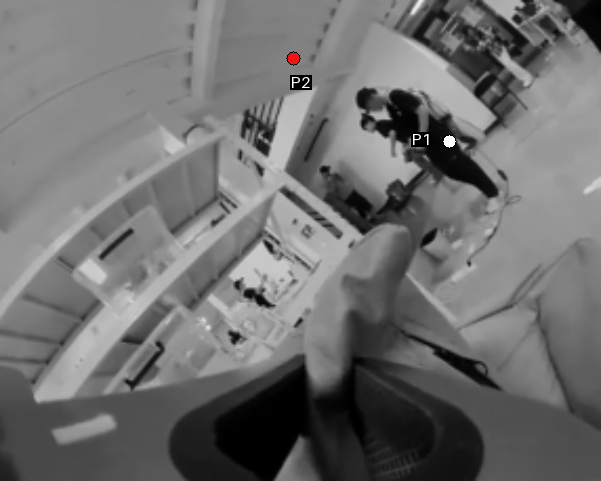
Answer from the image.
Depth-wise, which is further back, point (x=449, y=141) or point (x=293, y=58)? Point (x=293, y=58).
